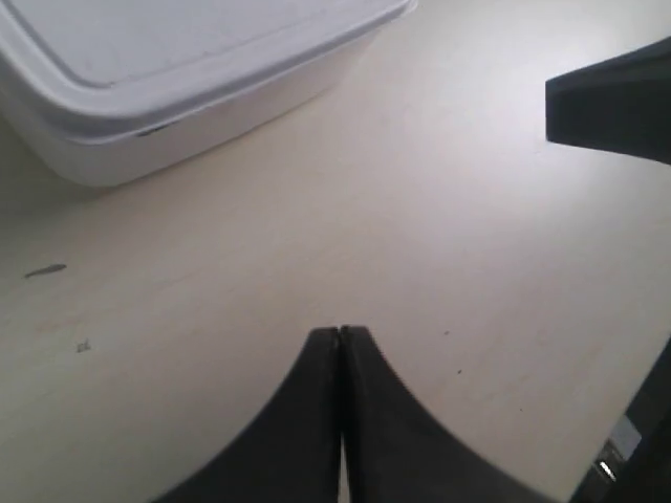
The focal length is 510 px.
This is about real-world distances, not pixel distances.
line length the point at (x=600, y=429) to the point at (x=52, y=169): 11.0 inches.
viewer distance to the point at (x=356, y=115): 11.0 inches.
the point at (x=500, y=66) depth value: 13.5 inches.
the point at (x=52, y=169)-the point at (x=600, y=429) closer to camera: The point at (x=52, y=169).
